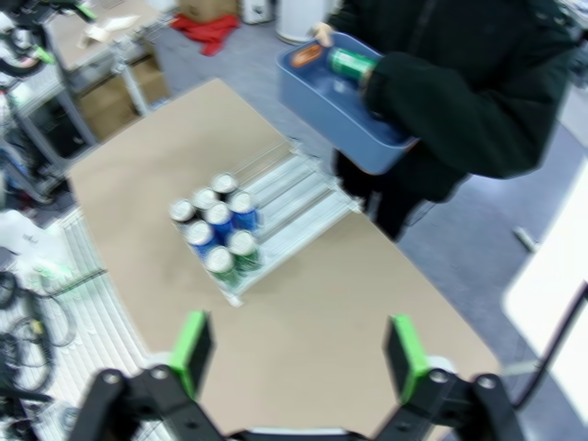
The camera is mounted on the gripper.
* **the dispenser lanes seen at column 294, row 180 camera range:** 82.9 cm
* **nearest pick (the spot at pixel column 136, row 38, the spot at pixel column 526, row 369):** The spot at pixel column 526, row 369
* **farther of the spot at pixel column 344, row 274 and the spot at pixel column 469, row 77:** The spot at pixel column 344, row 274
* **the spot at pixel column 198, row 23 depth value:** 256.6 cm
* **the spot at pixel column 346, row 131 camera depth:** 54.9 cm
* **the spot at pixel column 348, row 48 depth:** 62.7 cm
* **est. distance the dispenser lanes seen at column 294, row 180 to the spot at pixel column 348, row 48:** 35.1 cm
